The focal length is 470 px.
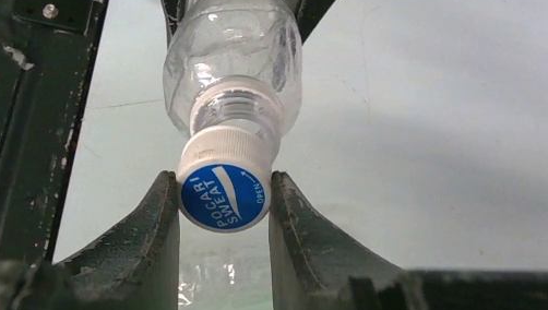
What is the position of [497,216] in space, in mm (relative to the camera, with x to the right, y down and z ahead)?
(261, 72, 586)

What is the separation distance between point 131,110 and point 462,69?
0.427 metres

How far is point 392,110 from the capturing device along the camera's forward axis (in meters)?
0.571

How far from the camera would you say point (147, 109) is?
18.30 inches

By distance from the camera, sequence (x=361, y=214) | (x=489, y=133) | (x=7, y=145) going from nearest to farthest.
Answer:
(x=7, y=145), (x=361, y=214), (x=489, y=133)

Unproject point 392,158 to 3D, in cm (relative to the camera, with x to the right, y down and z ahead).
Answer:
(13.3, 0.3, 55.3)

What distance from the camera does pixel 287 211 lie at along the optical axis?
10.8cm

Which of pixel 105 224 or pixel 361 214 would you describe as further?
pixel 361 214

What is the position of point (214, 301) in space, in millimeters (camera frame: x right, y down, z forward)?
(-57, 136, 443)

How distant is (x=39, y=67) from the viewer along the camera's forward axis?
0.434 m

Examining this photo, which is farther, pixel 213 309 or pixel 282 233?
pixel 213 309

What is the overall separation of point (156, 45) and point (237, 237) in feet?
0.711

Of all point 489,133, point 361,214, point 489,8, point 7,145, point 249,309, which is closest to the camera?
point 7,145

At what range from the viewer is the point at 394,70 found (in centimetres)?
58.8

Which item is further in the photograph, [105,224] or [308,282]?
[105,224]

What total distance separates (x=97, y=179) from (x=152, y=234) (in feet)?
1.203

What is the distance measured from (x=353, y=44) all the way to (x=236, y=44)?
1.396ft

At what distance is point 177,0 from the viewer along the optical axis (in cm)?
21.0

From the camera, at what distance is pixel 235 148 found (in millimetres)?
134

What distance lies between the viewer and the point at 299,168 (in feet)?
1.669

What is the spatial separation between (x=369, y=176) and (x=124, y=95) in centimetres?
27.9

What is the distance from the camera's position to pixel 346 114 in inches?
21.53

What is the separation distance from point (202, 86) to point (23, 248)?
0.315 m
